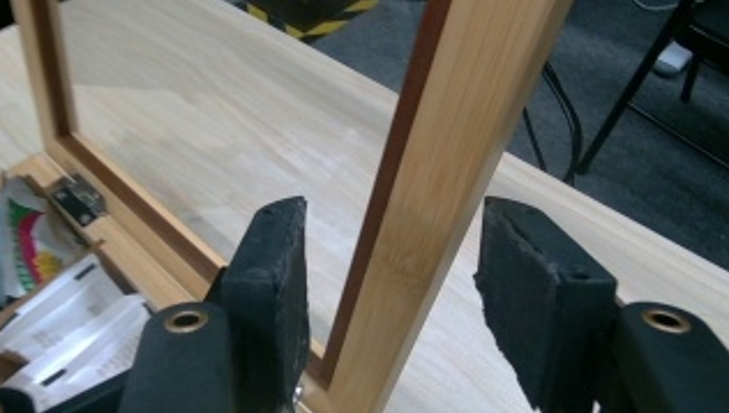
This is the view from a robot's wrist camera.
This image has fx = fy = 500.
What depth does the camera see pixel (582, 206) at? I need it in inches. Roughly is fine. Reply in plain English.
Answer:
Roughly 14 inches from the viewpoint.
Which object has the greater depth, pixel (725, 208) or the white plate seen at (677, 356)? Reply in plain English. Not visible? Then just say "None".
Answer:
None
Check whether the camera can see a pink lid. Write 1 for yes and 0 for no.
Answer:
0
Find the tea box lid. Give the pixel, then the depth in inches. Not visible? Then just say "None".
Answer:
(462, 158), 4 inches
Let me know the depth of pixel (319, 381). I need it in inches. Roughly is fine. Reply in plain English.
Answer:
It's about 7 inches away.
